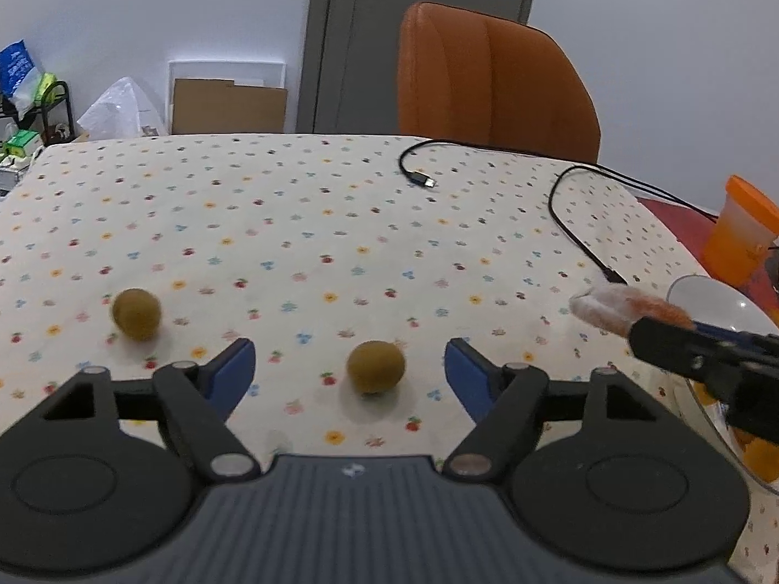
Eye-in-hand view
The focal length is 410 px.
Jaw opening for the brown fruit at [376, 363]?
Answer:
2.7 centimeters.
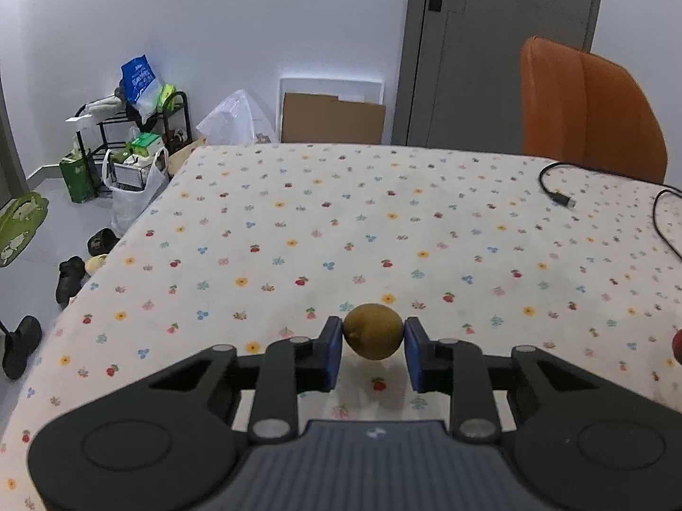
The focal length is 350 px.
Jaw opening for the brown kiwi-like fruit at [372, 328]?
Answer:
2.5 centimeters.
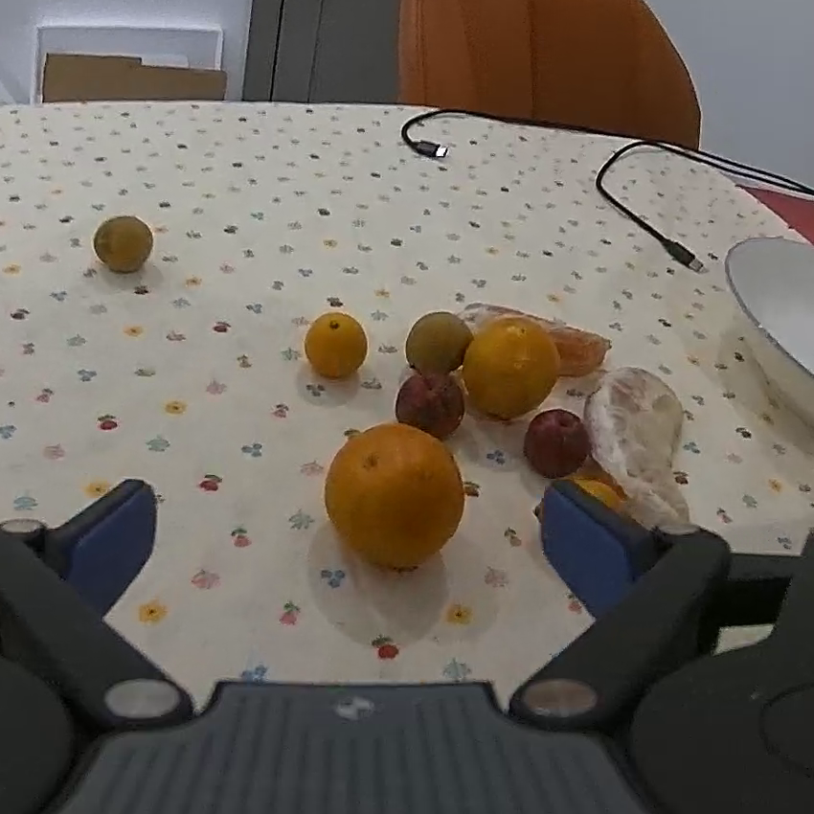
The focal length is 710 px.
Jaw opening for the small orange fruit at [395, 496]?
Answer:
4.2 centimeters.
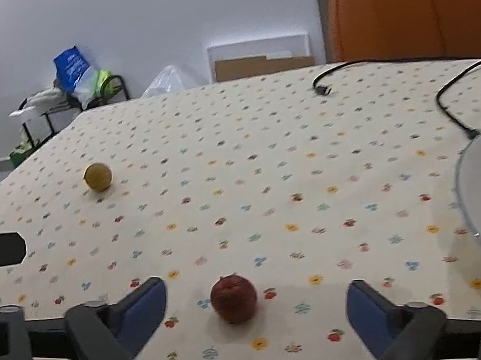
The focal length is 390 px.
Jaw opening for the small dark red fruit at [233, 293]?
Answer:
2.5 centimeters.
